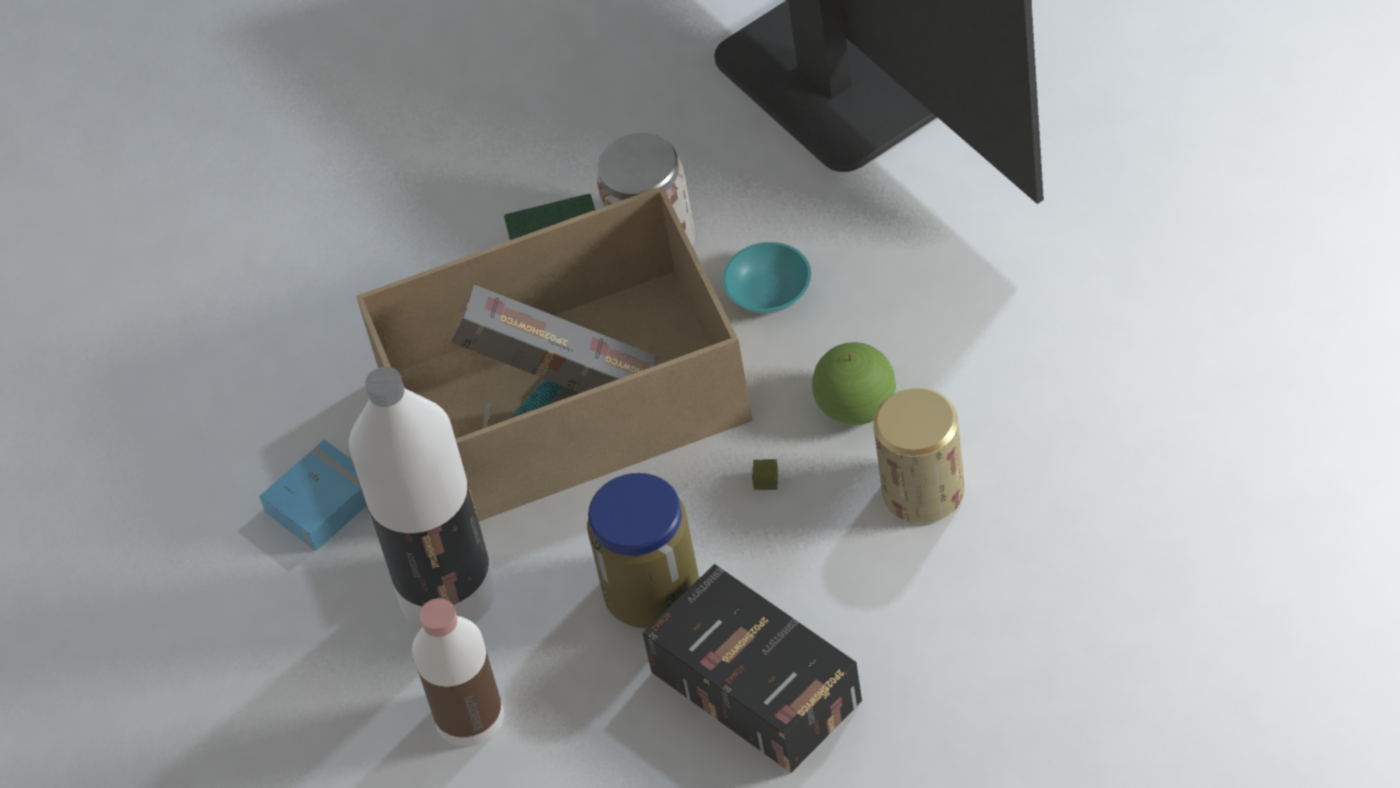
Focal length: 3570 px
Input: is the camera less than 2 m away from the spot at (1391, 112)
(Y/N)
Output: N
Input: How long would a straight line from the box seen at (316, 495) to the bottle seen at (456, 676) be (m)?
Output: 0.31 m
Input: For this image, determine the depth of the box seen at (316, 495). [m]
Output: 3.24 m
